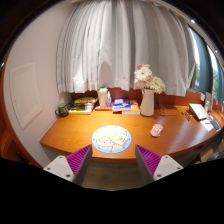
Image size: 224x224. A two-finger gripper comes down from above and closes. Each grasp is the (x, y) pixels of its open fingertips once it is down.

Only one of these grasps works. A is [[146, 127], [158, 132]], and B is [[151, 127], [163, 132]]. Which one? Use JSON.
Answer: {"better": "B", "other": "finger_hits_object"}

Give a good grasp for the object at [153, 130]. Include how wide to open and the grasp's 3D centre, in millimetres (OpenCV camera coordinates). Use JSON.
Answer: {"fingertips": [[150, 128], [161, 134]], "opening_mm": 84, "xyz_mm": [275, 124, 488]}

